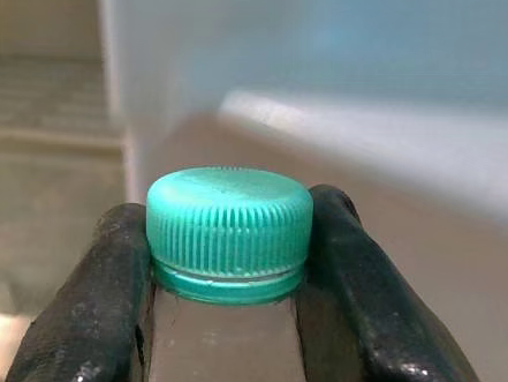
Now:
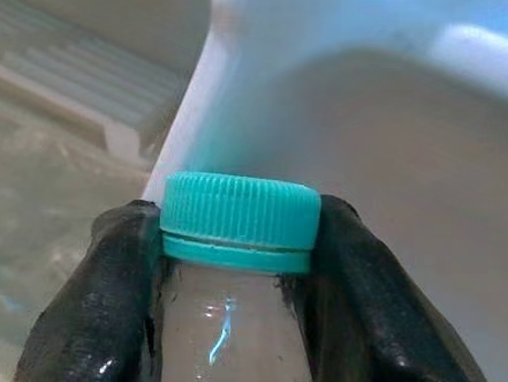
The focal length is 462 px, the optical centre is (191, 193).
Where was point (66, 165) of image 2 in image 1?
[116, 185]
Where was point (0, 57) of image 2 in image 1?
[37, 123]
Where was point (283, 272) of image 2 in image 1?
moved
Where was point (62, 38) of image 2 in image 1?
[78, 83]
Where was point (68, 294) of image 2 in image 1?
on the gripper
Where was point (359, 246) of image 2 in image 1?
on the gripper
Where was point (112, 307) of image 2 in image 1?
on the gripper
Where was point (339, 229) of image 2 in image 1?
on the gripper
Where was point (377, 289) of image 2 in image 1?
on the gripper
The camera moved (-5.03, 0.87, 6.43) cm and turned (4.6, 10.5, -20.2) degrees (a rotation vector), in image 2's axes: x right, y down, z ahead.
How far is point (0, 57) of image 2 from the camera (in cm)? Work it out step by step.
In image 1: (37, 123)
Lens distortion: small
Corrected for the turn = (37, 123) rotated by (-4.6, -10.5, 20.2) degrees = (-29, 89)
Parallax in y = 89 − 57 = 32 px
Pixels from centre = 89 − 193 = -104 px
Depth = (focal length × move down − pixels from centre × move ahead) ÷ parallax = (462 × 0.87 − (-104) × 6.43) ÷ 32 = (401.94 − (-668.72)) ÷ 32 = 1070.66 ÷ 32 = 33.5 cm
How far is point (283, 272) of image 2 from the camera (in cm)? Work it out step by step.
In image 1: it moved, so can't triangulate
Depth by eye ≈ 8.2 cm
